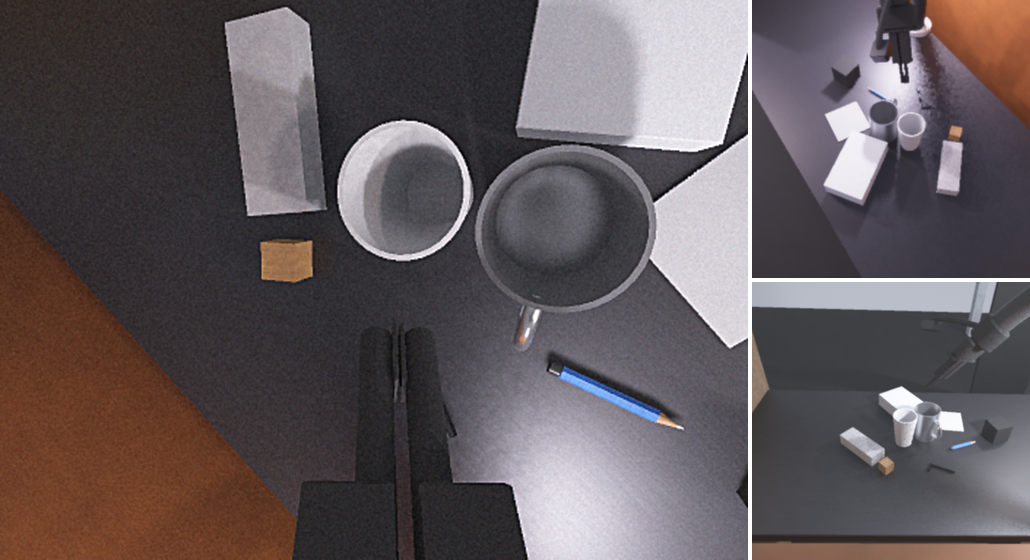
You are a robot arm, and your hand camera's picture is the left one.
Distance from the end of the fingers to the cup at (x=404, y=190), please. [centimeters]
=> 21.2 centimeters, roughly.
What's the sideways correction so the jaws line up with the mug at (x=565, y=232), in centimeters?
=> 12.3 centimeters right, approximately.
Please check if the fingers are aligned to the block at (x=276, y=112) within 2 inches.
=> no
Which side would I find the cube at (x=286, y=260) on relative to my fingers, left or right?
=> Left, that's it.
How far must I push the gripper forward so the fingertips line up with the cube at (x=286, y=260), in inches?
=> Looks like 7.2 inches.
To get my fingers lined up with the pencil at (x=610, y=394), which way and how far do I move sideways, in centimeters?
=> Approximately 15.6 centimeters right.
